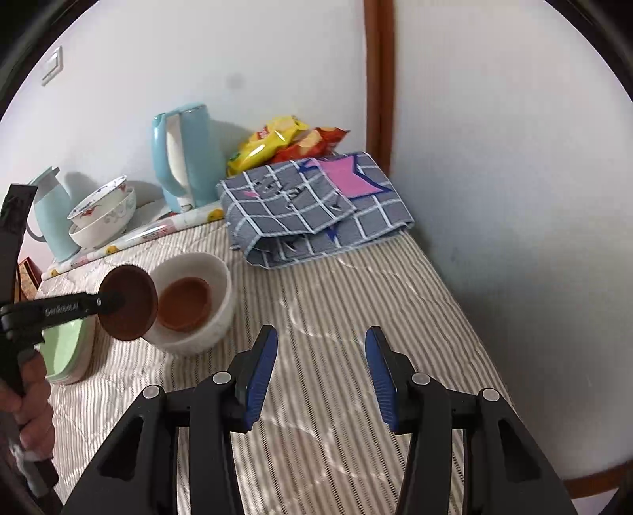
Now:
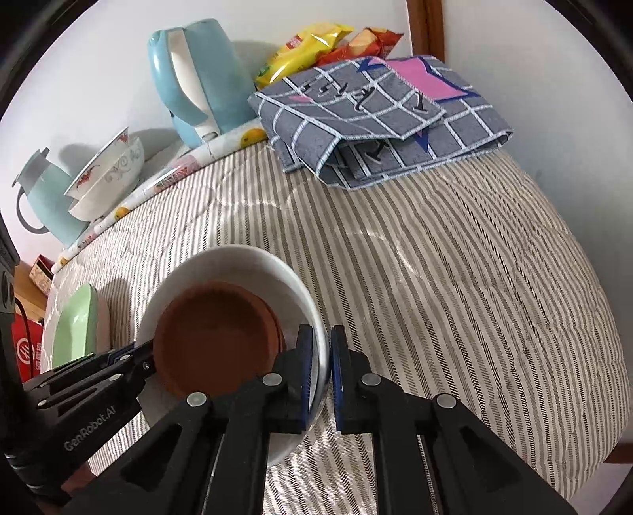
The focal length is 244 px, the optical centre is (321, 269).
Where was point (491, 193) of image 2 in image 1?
[377, 274]
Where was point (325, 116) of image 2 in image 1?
[260, 214]
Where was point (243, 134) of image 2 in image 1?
[210, 212]
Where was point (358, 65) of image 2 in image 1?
[298, 167]
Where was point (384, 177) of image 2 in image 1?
[295, 261]
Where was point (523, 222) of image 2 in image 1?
[400, 295]
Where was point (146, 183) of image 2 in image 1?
[135, 231]
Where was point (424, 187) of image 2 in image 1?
[323, 270]
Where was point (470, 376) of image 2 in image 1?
[323, 397]
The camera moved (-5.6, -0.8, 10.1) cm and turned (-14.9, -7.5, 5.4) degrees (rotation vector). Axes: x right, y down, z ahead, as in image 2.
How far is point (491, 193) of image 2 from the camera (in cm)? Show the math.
Same point in image 1: (377, 274)
Lens distortion: too large to triangulate
Estimated depth ≈ 18.4 cm
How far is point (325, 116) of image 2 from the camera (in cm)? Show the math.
Same point in image 1: (260, 214)
Lens distortion: too large to triangulate
Estimated depth ≈ 18.8 cm
